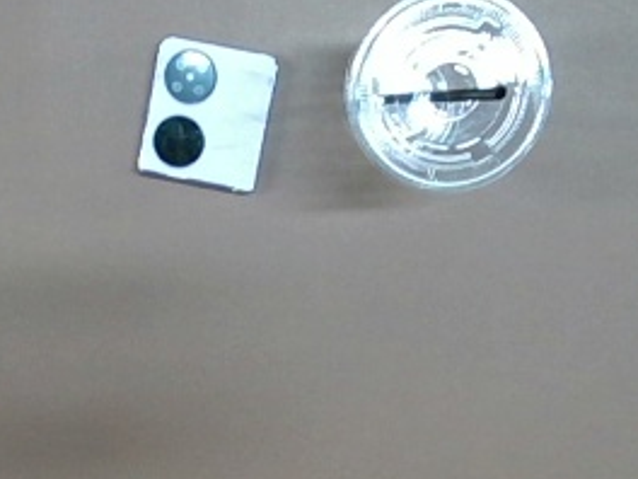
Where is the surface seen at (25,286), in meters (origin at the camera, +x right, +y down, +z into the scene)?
(-0.194, 0.031, 0.601)

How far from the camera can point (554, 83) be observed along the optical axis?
0.62m

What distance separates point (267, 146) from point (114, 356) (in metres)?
0.17

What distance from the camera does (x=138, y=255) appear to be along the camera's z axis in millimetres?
605

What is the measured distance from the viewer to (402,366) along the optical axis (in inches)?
24.72

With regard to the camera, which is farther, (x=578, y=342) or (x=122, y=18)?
(x=578, y=342)

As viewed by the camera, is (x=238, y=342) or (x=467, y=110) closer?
(x=467, y=110)

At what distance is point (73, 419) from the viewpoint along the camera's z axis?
0.61 meters

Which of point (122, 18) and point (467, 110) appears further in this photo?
point (122, 18)

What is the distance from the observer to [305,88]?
1.982ft

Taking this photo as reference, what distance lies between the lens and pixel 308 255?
61.5 cm

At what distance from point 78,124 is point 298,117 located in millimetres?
140

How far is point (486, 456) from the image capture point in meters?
0.64

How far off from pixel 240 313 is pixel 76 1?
22.3cm

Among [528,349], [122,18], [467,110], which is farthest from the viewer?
[528,349]

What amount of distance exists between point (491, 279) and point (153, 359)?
0.749 ft

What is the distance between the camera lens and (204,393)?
618 mm

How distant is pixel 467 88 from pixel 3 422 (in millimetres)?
371

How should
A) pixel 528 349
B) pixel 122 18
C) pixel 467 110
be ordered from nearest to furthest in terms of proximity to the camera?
pixel 467 110 < pixel 122 18 < pixel 528 349

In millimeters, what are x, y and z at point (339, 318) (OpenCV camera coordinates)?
(12, 52, 621)

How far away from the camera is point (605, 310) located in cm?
63.6

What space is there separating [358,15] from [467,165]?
16.8 centimetres

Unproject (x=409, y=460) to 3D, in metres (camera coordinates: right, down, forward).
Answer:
(0.061, 0.151, 0.635)
